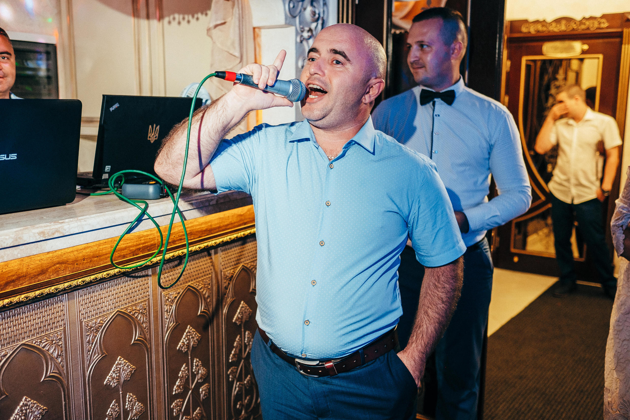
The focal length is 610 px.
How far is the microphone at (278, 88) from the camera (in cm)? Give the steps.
Edge pixels: (215, 76), (305, 87)
True size across the line of sight: about 19.6 cm
Size in the image = sqrt((305 - 215)^2 + (87 - 76)^2) = 91 px
Depth = focal length * true size / size in the image = 610 * 19.6 / 91 = 131.4 cm
